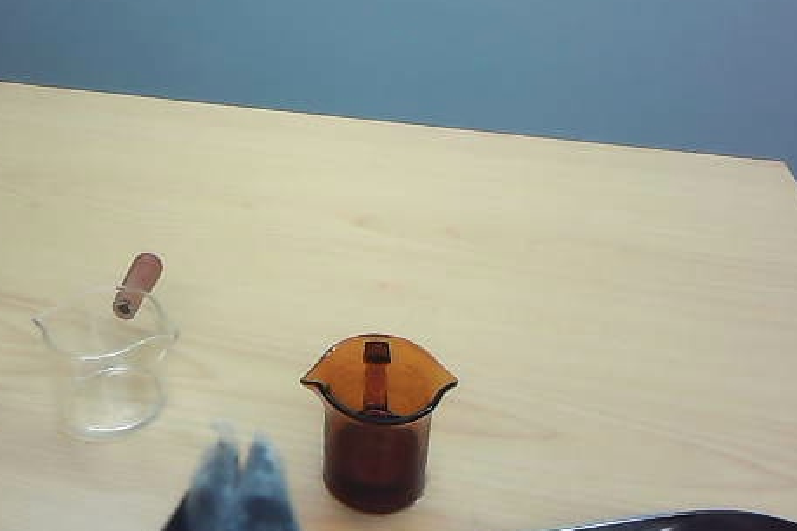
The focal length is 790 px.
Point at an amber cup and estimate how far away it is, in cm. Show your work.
Position in the image: (377, 424)
Endpoints: (341, 501), (393, 335)
Span in pixels = √((393 − 341)² + (501 − 335)²) = 174 px
Real span ≈ 8.0 cm
Distance from the camera = focal length × real span / span in pixels = 790 × 8.0 / 174 = 36.3 cm
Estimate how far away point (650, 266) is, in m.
0.56
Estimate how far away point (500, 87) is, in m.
0.89
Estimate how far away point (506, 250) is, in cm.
57.6
